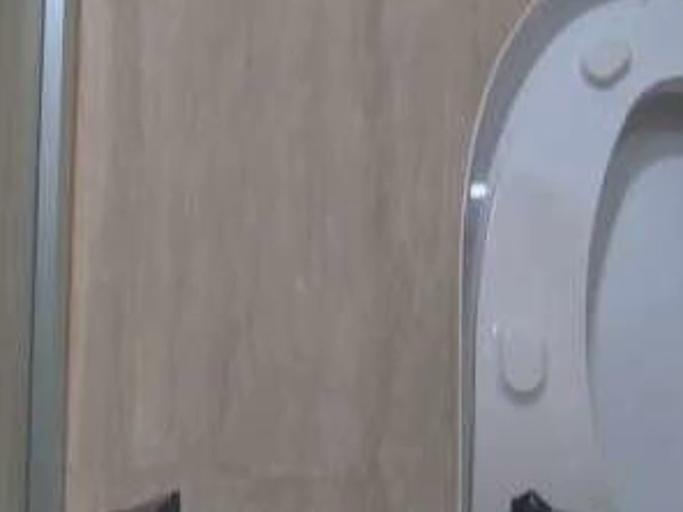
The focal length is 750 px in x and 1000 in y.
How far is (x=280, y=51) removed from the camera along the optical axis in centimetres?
95.0

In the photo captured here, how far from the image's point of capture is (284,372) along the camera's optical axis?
0.902 metres

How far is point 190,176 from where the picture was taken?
0.932 m

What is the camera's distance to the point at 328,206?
92.2 centimetres

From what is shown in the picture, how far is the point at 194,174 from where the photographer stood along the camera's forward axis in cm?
93.2

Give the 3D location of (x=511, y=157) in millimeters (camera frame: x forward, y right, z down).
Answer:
(612, 136, -59)

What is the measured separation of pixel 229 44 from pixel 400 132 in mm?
231

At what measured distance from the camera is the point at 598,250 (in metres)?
0.623

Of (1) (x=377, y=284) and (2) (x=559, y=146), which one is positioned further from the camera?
(1) (x=377, y=284)

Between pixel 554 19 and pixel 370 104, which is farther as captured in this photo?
pixel 370 104

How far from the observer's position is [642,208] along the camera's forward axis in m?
0.633

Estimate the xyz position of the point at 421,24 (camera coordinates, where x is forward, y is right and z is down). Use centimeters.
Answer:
(94.3, 9.8, -21.7)

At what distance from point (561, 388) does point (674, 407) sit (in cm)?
13.1

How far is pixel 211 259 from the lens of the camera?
3.020 feet

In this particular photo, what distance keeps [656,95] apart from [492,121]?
0.451 feet

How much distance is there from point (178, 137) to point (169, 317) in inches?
6.70

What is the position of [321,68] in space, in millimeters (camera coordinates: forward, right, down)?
(941, -26, -176)

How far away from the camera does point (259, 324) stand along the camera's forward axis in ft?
2.989

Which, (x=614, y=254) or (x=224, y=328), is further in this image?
(x=224, y=328)

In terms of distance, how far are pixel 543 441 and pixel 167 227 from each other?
55.4 cm

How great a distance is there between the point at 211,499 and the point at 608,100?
557 millimetres
